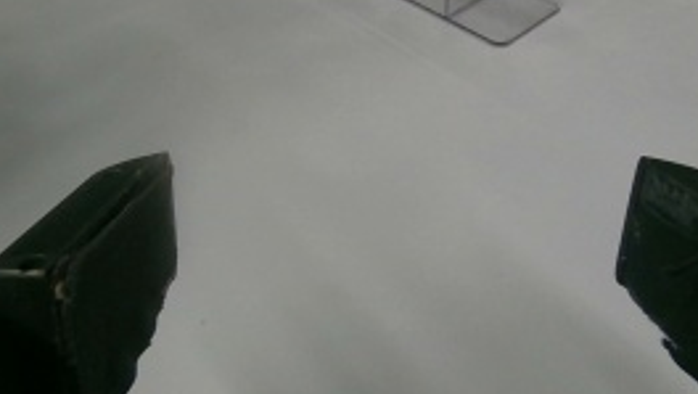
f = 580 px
Q1. the spot at pixel (40,130) further than 20 inches from cam
Write 1 for yes and 0 for no.
A1. 0

Q2. Calculate the distance from the spot at pixel (294,35) to the spot at pixel (40,130). [inches]
A2. ~6 inches

Q3. Depth estimate for the spot at pixel (294,35), please. [inches]
A3. ~14 inches

Q4. Find the depth of the spot at pixel (664,308). [inches]
A4. ~3 inches

Q5. distance camera the spot at pixel (284,308)
[inches]
A5. ~9 inches

Q6. How far back from the lens is the spot at pixel (667,241)? [inches]
A6. ~3 inches

Q7. Taking 2 inches as the threshold, is the spot at pixel (1,353) beyond it from the camera? Write 1 for yes and 0 for no.
A7. 1

Q8. Give me the range from the camera to the spot at pixel (524,249). [inches]
A8. ~9 inches

